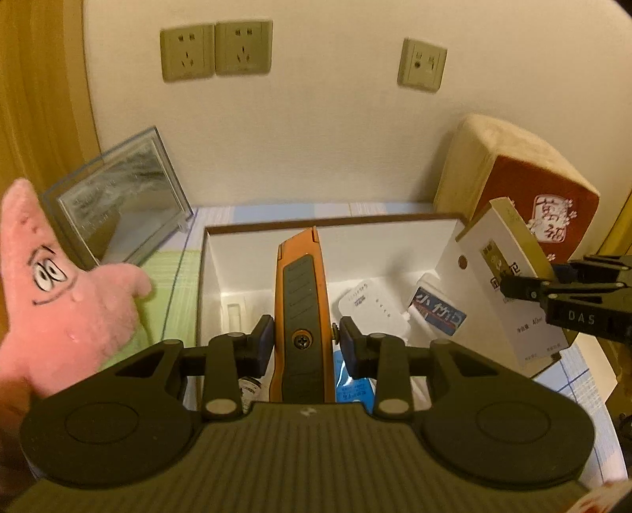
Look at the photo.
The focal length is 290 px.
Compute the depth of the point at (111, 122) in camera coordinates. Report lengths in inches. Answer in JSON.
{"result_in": 15}

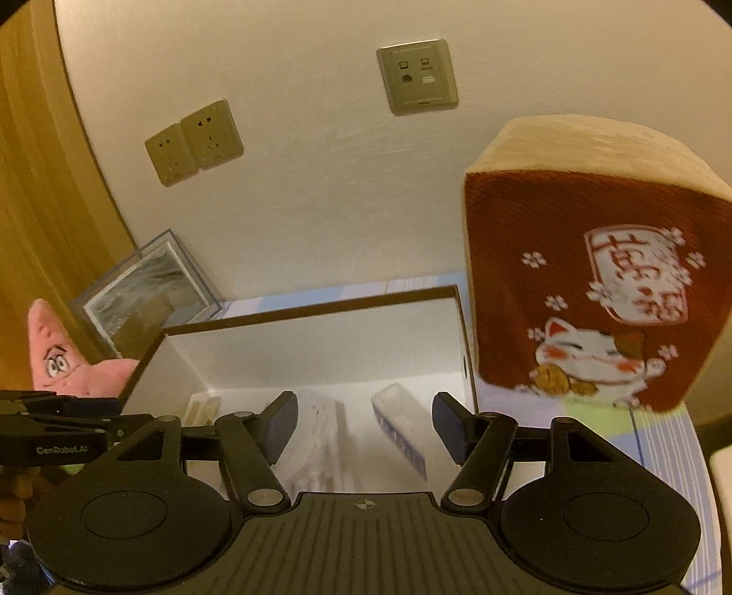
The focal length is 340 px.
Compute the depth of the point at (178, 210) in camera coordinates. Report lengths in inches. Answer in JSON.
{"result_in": 20}

